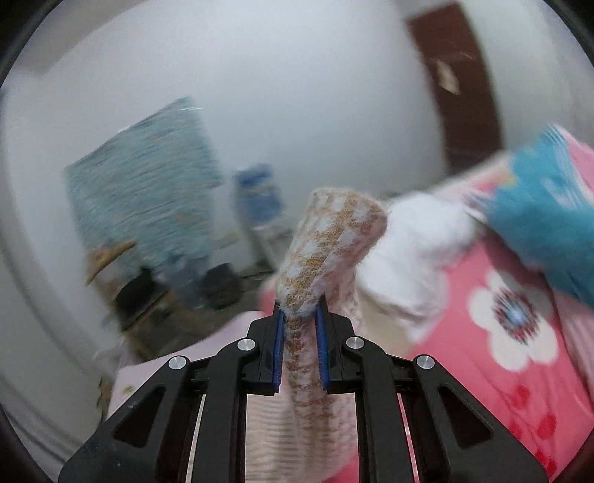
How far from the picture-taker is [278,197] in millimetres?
1573

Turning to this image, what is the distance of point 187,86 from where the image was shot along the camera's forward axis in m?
1.20

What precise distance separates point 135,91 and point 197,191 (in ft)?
3.29

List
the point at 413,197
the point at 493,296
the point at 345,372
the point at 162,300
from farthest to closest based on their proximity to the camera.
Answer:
the point at 162,300
the point at 413,197
the point at 493,296
the point at 345,372

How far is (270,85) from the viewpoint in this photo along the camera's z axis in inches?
53.55

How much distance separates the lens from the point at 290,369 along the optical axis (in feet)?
0.39

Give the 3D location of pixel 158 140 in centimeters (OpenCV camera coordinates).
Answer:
(-102.7, -75.7, 127.6)

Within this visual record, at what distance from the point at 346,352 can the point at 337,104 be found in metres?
1.86

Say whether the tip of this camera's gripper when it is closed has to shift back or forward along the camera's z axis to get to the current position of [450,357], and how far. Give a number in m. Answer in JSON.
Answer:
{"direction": "forward", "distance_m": 0.162}

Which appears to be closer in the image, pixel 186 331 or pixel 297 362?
pixel 297 362

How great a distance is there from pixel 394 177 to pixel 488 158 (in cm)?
102.8

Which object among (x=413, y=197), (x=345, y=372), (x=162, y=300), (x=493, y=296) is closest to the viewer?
(x=345, y=372)

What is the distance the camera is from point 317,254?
0.12m

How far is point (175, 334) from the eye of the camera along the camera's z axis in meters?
1.37

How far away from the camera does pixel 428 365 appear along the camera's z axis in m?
0.07

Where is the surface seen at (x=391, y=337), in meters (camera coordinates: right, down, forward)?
(0.147, 0.150, 0.338)

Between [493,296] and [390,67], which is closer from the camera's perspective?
[493,296]

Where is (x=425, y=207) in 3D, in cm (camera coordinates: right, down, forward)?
(34.1, -10.8, 57.1)

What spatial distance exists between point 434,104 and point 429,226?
2206 mm

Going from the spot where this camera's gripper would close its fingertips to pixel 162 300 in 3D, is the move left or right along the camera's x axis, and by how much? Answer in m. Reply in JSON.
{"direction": "left", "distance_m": 0.763}

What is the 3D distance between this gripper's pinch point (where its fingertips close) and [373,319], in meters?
0.28

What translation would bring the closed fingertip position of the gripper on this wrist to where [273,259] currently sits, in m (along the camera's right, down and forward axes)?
(-0.213, 0.059, 1.546)

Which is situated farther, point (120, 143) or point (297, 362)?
point (120, 143)

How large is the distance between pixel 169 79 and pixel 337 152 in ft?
4.71

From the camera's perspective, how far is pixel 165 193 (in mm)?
1420

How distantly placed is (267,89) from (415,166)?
1.52 m

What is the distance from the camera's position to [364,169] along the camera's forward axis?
1.78 meters
